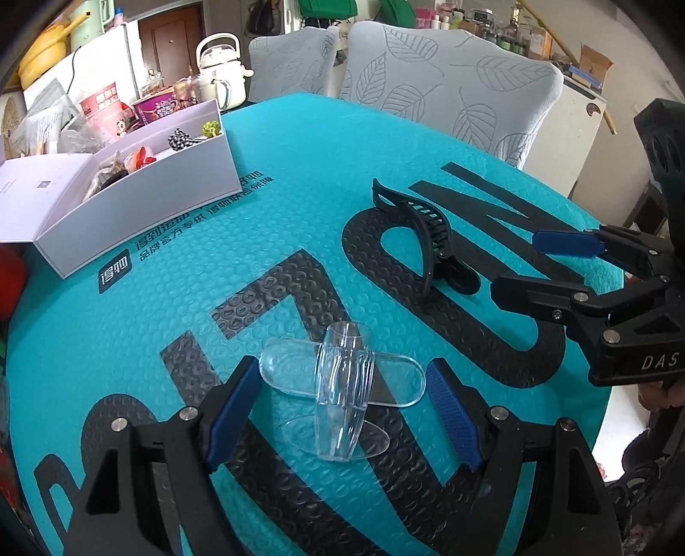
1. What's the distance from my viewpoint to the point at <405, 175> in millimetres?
I'd say 226 mm.
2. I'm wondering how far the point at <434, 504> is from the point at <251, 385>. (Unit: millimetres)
I get 96 mm.
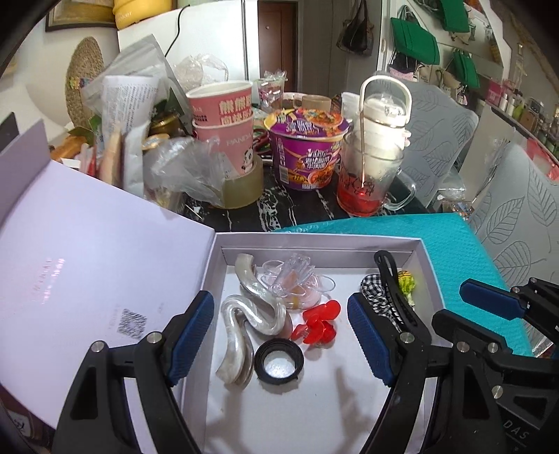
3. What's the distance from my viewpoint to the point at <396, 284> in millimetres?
I'd say 190 mm.
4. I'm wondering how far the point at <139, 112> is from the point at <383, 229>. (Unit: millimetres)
I get 407 mm.
